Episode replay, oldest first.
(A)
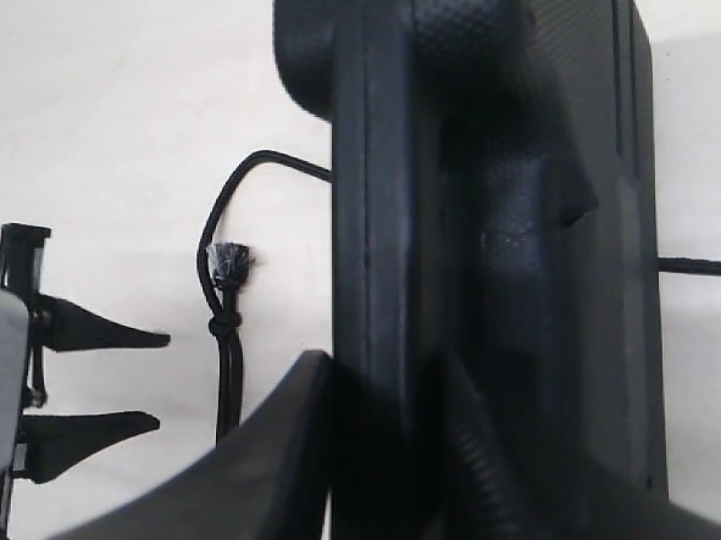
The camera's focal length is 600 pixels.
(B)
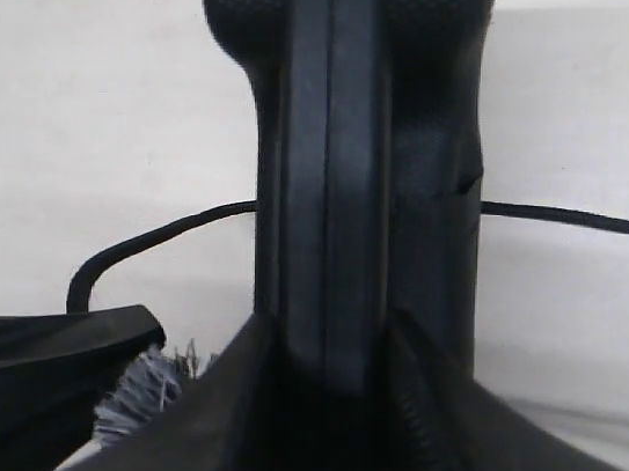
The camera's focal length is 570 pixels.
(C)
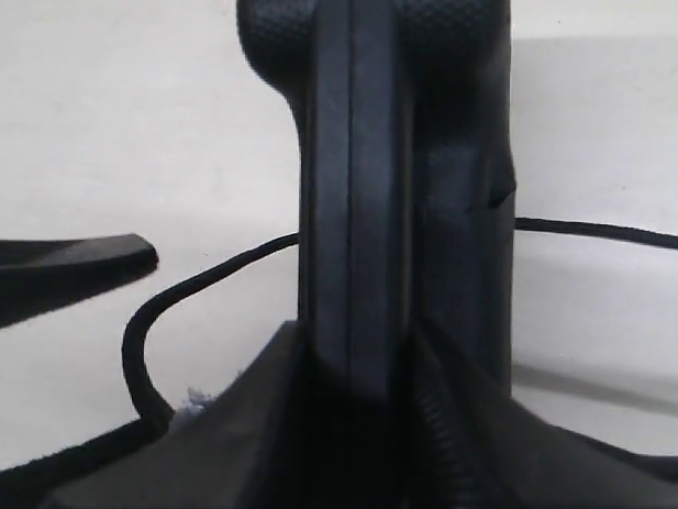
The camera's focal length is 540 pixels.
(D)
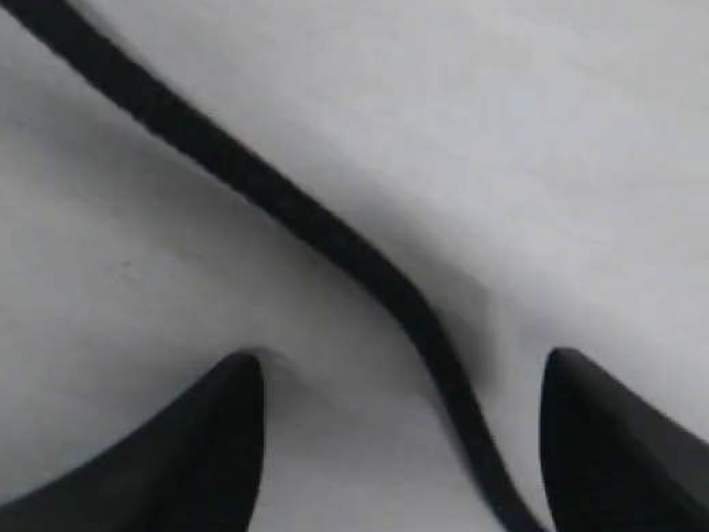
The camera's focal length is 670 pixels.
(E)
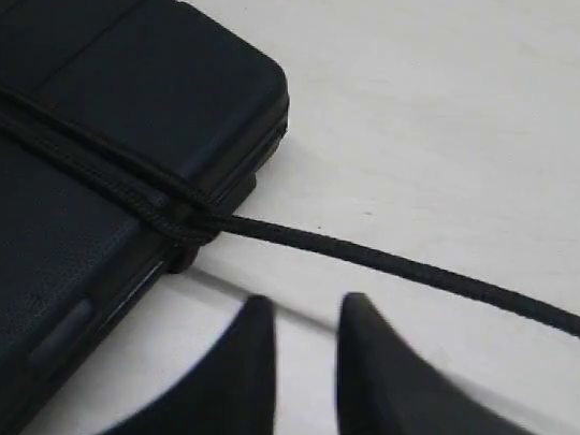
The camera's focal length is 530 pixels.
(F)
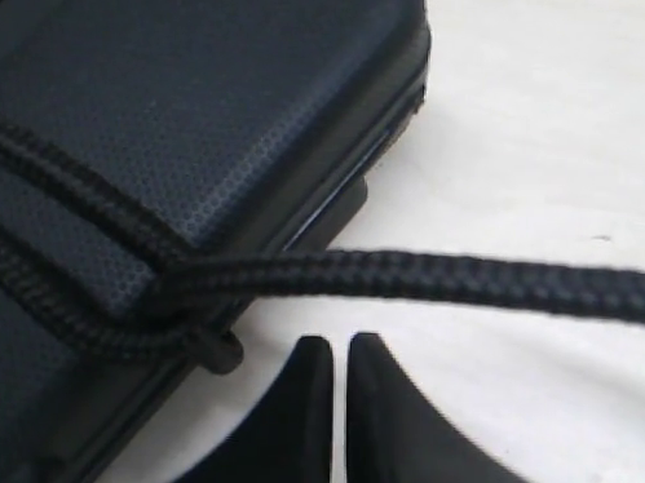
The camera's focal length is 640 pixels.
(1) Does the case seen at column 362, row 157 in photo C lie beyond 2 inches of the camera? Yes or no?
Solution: yes
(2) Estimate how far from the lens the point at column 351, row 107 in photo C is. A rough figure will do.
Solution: roughly 4 inches
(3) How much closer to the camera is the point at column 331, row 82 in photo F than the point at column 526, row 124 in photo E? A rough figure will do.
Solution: 7 inches
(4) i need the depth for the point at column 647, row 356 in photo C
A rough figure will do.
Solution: roughly 11 inches
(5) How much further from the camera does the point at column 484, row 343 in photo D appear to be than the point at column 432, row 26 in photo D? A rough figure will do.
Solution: roughly 1 inch
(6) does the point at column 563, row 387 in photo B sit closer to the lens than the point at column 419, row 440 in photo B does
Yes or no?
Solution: no
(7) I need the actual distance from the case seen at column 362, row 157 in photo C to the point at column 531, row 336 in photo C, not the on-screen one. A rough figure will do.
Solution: roughly 9 inches
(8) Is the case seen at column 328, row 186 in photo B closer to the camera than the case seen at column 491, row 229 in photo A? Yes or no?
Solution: yes
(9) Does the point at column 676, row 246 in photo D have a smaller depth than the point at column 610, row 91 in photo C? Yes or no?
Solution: yes
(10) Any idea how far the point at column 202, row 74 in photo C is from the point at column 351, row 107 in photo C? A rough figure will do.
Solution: roughly 12 inches
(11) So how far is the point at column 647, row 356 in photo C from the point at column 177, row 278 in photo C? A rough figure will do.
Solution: roughly 11 inches
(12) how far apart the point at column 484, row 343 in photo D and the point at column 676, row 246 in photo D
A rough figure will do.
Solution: roughly 2 inches
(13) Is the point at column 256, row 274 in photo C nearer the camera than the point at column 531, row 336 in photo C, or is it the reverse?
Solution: the point at column 531, row 336 in photo C
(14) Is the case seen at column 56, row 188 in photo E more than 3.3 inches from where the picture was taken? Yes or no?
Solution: yes
